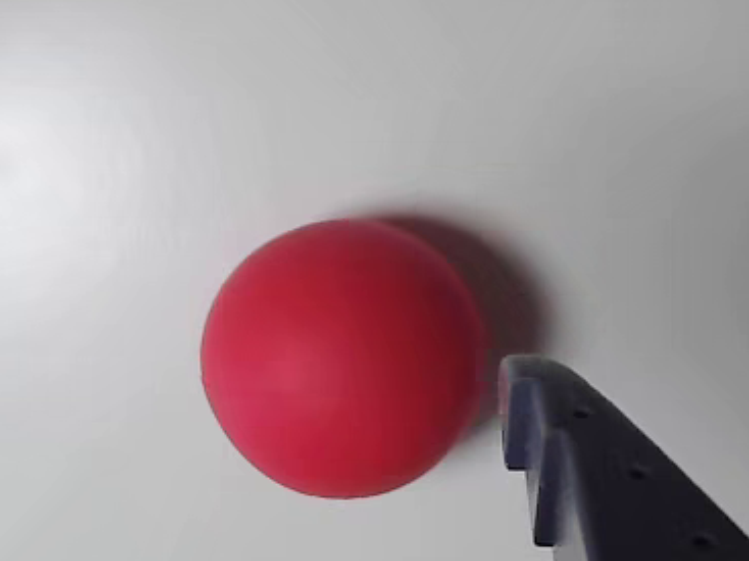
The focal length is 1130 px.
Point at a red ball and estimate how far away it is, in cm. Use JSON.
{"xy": [341, 358], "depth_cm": 20.8}
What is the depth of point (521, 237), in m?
0.265
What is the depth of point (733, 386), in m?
0.266
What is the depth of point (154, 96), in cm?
26.2
